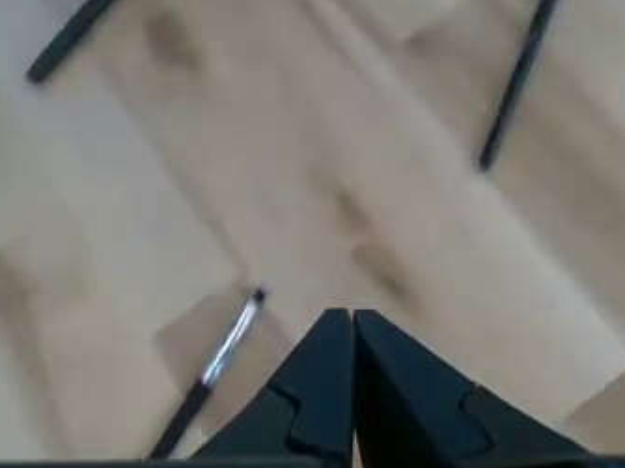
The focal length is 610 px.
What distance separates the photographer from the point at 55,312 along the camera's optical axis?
21.6cm

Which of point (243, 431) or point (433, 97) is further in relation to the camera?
point (433, 97)

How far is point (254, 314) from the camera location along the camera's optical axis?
212 mm

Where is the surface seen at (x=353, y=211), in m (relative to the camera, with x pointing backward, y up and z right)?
(-0.221, 0.008, 0.015)

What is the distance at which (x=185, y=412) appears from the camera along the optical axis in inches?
7.93

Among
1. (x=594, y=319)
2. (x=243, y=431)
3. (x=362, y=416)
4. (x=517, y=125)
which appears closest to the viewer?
(x=243, y=431)

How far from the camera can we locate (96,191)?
0.229m

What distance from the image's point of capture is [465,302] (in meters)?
0.209

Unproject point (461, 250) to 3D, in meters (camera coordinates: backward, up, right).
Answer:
(-0.215, -0.006, 0.053)

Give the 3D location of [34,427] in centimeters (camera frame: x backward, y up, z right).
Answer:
(-20.4, -6.6, -9.5)

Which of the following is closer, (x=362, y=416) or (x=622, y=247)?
(x=362, y=416)

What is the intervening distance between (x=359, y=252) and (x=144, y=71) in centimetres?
11.5

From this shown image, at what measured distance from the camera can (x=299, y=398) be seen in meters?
0.070

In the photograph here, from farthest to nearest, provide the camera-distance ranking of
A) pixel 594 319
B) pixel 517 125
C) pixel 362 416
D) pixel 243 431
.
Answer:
pixel 517 125, pixel 594 319, pixel 362 416, pixel 243 431

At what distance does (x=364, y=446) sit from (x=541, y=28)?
20.3cm

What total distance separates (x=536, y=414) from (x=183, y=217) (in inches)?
5.48

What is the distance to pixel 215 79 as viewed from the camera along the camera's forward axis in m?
0.241

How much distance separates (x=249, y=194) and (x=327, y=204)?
29 millimetres

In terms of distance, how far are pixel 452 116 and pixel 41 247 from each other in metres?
0.162

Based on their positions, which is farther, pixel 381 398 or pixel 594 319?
pixel 594 319

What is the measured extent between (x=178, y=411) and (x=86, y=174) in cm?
9.7

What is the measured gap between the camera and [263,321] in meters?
0.211

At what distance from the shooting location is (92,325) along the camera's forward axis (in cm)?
21.4
